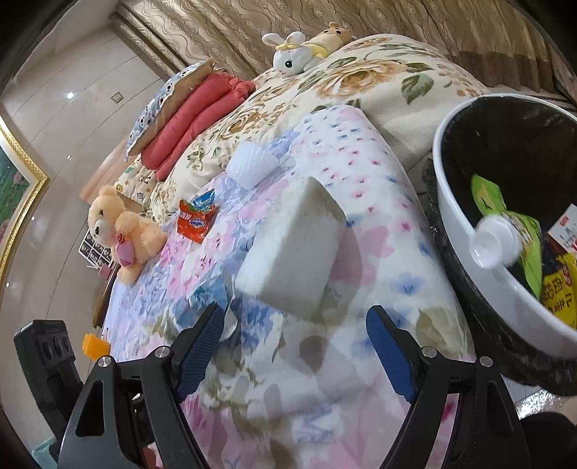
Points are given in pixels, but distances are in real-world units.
| the spot at (386, 172) to the spot at (105, 199) dist | 20.8 inches. |
| the spot at (361, 78) / the spot at (443, 207) distance | 13.1 inches. |
| spatial distance the spot at (269, 262) to the spot at (300, 237) | 0.9 inches. |
| depth order the spot at (428, 283) vs the spot at (361, 78) - farther | The spot at (361, 78). |
| the spot at (386, 172) camera range | 6.8 inches. |
